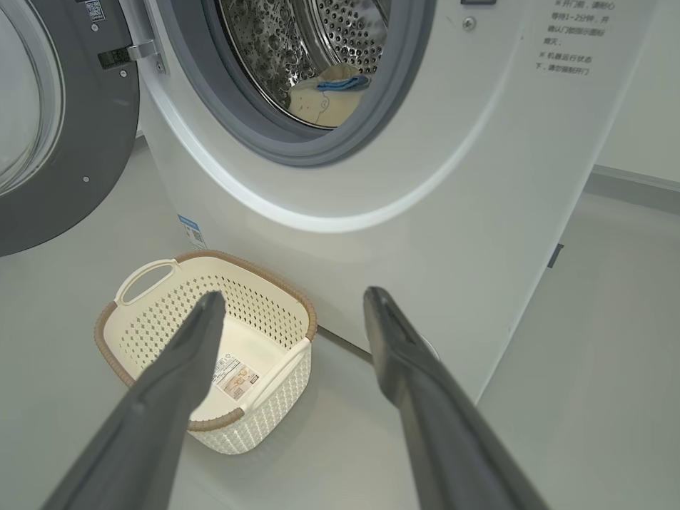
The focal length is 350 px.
Tell me the distance from the viewpoint to the point at 666,376. No need to be exact. Answer: Somewhere near 21 inches.
Of the two, the point at 616,54 and the point at 247,46, which is closest to the camera? Answer: Going with the point at 616,54.
The point at 653,236 or the point at 532,135: which one is farther away from the camera? Answer: The point at 653,236, I'd say.
depth of the point at 31,106
No need to be exact. Answer: Estimated at 14 inches.
Camera distance of the point at 325,98? No need to be exact. Answer: 19 inches, roughly.
